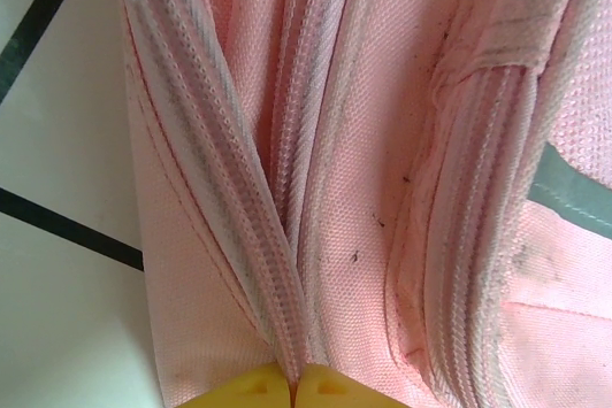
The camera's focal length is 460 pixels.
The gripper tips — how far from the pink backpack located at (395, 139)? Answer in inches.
2.5 in
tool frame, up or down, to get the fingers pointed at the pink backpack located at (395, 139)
up
